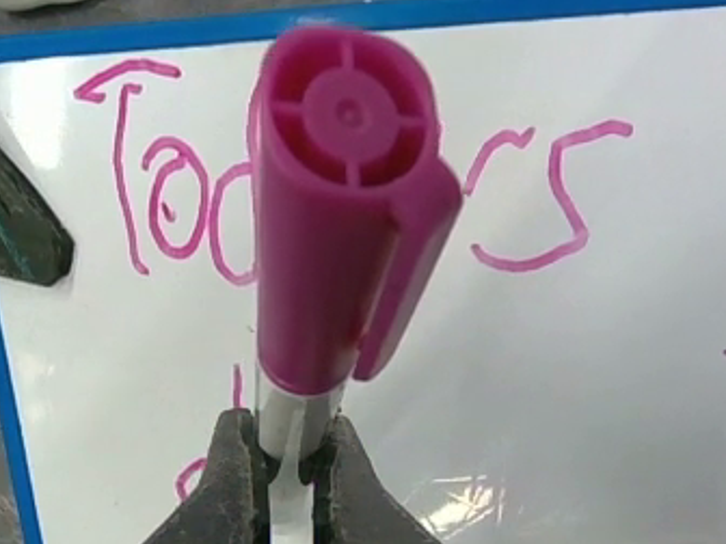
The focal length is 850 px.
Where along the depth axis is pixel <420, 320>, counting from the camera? 0.184 m
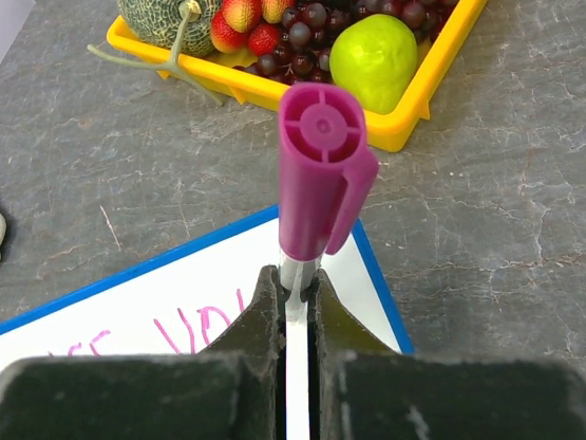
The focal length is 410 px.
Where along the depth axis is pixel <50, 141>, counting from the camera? 0.540 m
